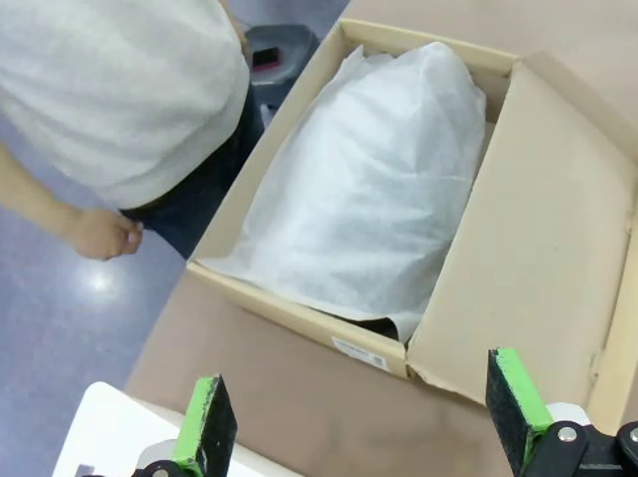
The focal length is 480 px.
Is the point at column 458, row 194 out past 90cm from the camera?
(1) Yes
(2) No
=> 2
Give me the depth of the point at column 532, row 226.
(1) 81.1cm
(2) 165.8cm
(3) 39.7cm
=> 3
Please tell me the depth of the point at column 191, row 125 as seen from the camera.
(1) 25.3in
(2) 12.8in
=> 1
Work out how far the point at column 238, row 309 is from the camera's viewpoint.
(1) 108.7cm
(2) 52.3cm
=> 2
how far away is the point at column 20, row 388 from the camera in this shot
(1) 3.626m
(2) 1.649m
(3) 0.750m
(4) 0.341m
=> 2
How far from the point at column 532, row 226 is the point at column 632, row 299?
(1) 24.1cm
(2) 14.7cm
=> 2
